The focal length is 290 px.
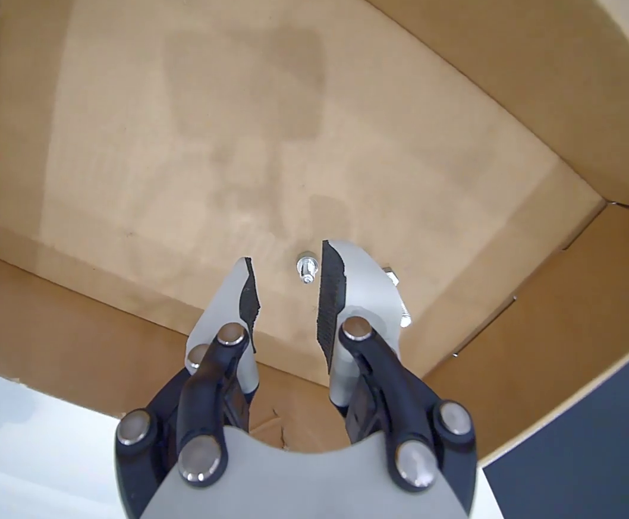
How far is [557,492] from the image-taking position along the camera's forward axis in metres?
0.614

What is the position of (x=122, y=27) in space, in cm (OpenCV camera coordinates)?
(-7.9, -9.5, 11.2)

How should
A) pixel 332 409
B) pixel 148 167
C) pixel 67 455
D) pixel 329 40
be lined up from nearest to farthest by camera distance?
pixel 329 40, pixel 148 167, pixel 332 409, pixel 67 455

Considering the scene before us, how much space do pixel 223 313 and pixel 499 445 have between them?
162 millimetres

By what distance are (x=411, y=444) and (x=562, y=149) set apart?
0.151 meters

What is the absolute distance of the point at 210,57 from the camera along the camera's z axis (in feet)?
0.388

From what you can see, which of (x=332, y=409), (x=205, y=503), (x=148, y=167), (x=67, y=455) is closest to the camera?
(x=205, y=503)

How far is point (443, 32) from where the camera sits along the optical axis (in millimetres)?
104

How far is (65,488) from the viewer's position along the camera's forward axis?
11.70 inches

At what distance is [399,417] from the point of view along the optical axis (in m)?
0.064

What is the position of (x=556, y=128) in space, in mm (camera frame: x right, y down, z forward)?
(103, -56, 118)

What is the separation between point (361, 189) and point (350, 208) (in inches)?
0.44

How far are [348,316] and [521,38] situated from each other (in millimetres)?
105

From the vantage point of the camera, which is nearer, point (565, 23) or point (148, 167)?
point (565, 23)

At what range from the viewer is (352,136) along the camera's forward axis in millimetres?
134

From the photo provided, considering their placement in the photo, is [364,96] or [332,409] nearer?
[364,96]

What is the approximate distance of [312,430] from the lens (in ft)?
0.584

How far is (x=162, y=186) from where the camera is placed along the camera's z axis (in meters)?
0.143

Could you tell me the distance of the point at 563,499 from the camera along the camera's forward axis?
60.1cm

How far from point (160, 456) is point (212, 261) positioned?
112mm

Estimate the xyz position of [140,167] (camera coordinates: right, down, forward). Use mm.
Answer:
(-87, -45, 139)

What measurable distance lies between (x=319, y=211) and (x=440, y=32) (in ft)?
0.292

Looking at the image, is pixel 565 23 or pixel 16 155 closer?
pixel 565 23
